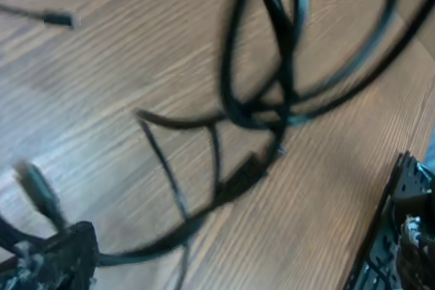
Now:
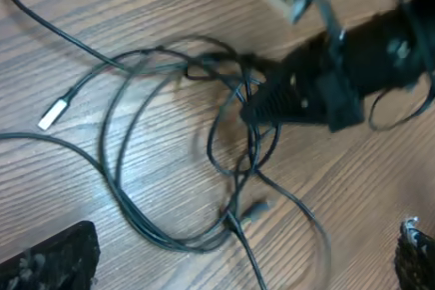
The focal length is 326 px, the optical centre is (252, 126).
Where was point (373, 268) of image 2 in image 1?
[321, 247]
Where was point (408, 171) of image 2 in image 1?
[330, 148]
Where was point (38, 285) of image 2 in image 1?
on the gripper
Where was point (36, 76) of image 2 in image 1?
out of view
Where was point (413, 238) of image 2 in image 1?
on the gripper
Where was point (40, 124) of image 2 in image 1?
out of view
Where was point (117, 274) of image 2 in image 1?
out of view
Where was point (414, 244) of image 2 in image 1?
on the gripper
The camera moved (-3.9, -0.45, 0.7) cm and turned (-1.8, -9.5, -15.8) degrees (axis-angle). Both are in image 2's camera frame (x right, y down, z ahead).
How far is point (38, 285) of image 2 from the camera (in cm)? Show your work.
Match in image 1: it moves with the camera, so can't triangulate
Depth ~ 6.9 cm
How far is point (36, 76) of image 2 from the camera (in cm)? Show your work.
Match in image 1: out of view, so can't triangulate
Depth ~ 28.3 cm
